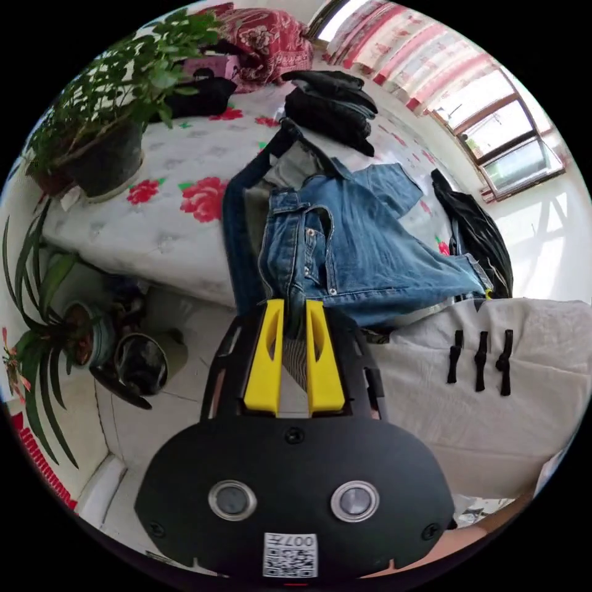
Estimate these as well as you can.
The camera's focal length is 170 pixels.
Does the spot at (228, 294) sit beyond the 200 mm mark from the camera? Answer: Yes.
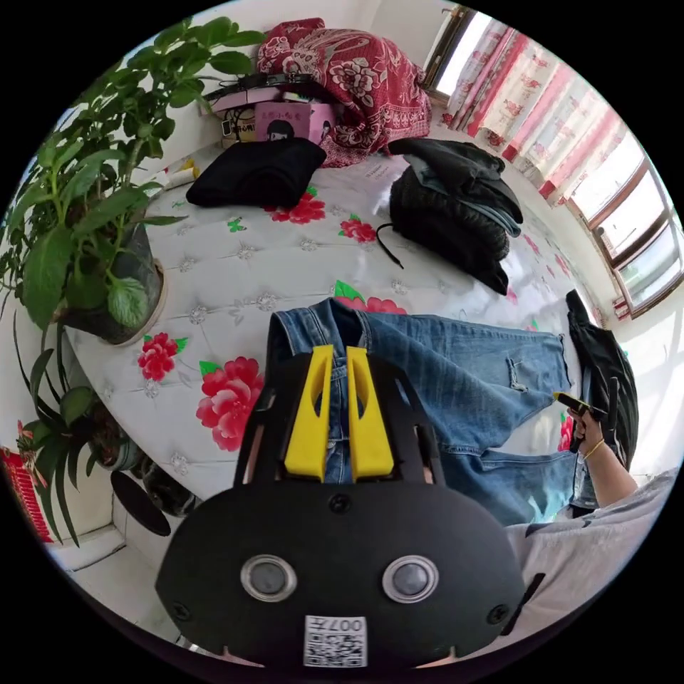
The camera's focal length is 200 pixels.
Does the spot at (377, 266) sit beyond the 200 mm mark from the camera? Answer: Yes.
